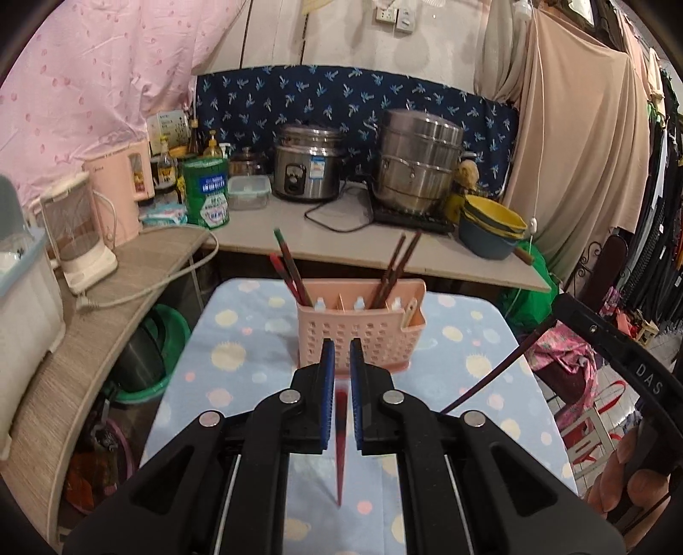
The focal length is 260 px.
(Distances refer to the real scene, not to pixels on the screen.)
Q: How far is it from the spot at pixel x=337, y=216 over to the spot at pixel x=310, y=118? Tell me briefly.
A: I'd say 19.3 inches.
Q: How far is it from the spot at pixel x=191, y=347 over to the spot at pixel x=205, y=373? Tell me briefly.
A: I'd say 2.7 inches.
Q: How far is it from the spot at pixel x=129, y=369 over to the spot at pixel x=327, y=267? Tell me briefly.
A: I'd say 23.1 inches.
Q: Tell me the distance from the viewpoint to the spot at pixel x=337, y=216. Tell me briefly.
A: Estimated at 32.6 inches.
